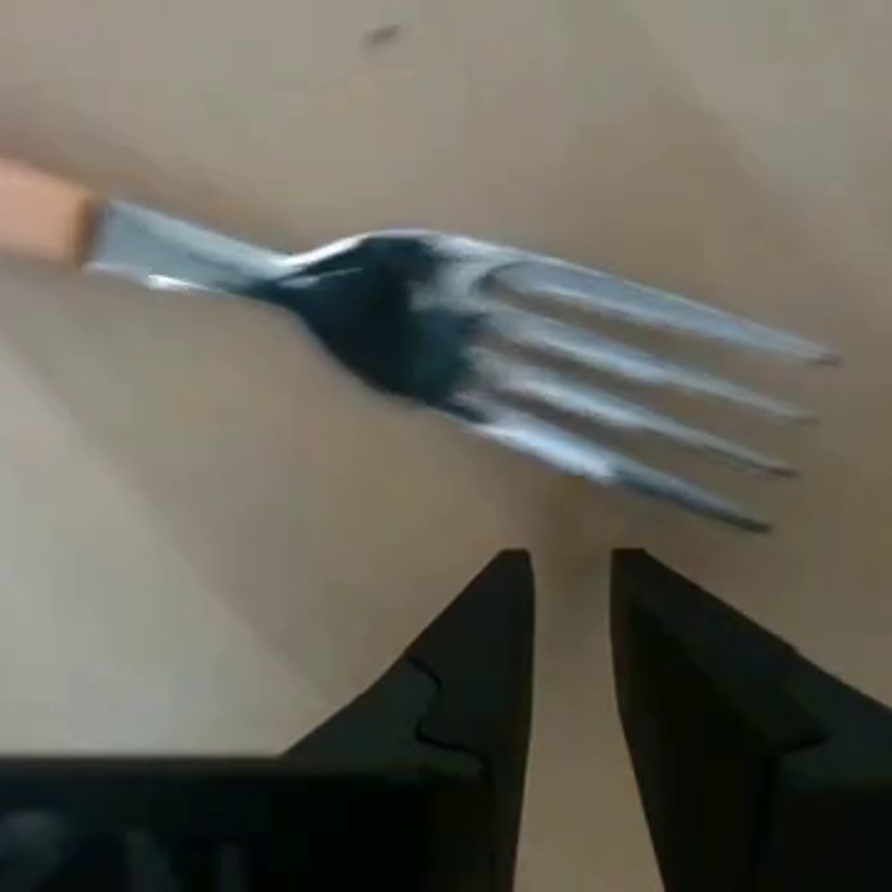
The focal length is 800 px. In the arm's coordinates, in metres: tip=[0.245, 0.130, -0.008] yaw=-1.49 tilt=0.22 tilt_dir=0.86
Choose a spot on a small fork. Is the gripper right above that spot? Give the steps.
Small fork: at (402, 296)
Where the gripper would land: (584, 564)
Offset right in the picture ≈ -0.026 m
Offset up in the picture ≈ 0.038 m
Picture right, in the arm's axes = (cos(yaw), sin(yaw)) = (cos(-1.49), sin(-1.49)) = (0.081, -0.997)
Picture up, in the arm's axes = (-sin(yaw), cos(yaw)) = (0.997, 0.081)
Move = offset right · picture right + offset up · picture up = -0.026 · (0.081, -0.997) + 0.038 · (0.997, 0.081) = (0.036, 0.029) m
New position = tip + move = (0.245, 0.130) + (0.036, 0.029) = (0.281, 0.159) m
Distance to move = √(0.036² + 0.029²) = 0.046 m
Lined up (within 0.02 m)? 0.046 ≥ 0.02, so no
